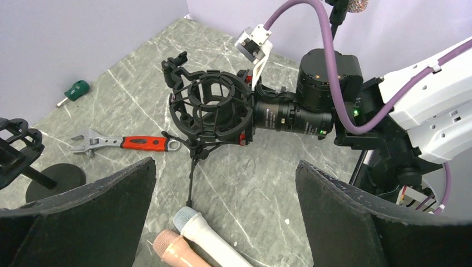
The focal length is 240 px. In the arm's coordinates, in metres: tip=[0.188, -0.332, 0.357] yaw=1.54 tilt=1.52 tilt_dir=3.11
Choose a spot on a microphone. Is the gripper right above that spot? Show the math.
Microphone: at (191, 223)
Where the gripper would land: (231, 255)
Offset right in the image ≈ -0.069 m
Offset up in the image ≈ 0.046 m
Image right, in the arm's axes = (cos(yaw), sin(yaw)) = (cos(1.54), sin(1.54)) = (0.031, 1.000)
Image up, in the arm's axes = (-sin(yaw), cos(yaw)) = (-1.000, 0.031)
Move = offset right · image right + offset up · image up = -0.069 · (0.031, 1.000) + 0.046 · (-1.000, 0.031) = (-0.048, -0.068) m
Target = tip + move = (0.188, -0.332) + (-0.048, -0.068) = (0.140, -0.400) m
Distance to move = √((-0.048)² + (-0.068)²) = 0.083 m
Lined up (within 0.02 m)? 0.083 ≥ 0.02, so no
